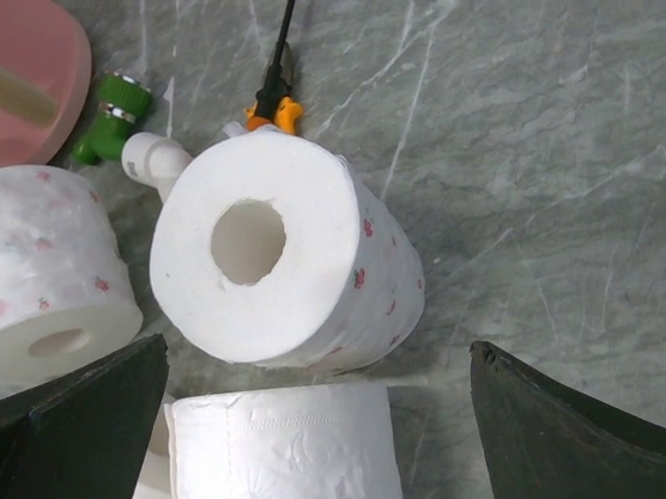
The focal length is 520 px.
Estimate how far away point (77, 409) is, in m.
0.099
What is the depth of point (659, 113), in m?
0.284
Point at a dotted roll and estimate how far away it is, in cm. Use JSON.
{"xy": [296, 256], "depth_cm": 22.4}
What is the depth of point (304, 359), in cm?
24.0
